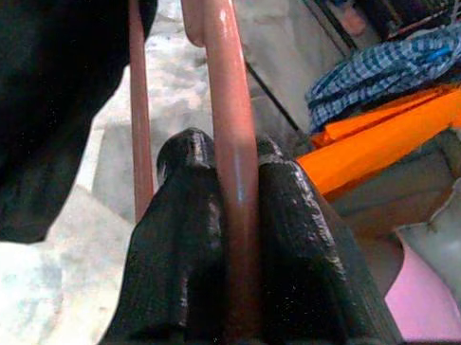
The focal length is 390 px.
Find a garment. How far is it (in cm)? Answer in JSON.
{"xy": [389, 69], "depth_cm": 62.8}
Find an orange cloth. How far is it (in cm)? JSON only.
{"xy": [361, 145], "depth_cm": 68.0}
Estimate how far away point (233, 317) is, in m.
0.064
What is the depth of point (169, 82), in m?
1.060
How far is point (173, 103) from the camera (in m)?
1.043
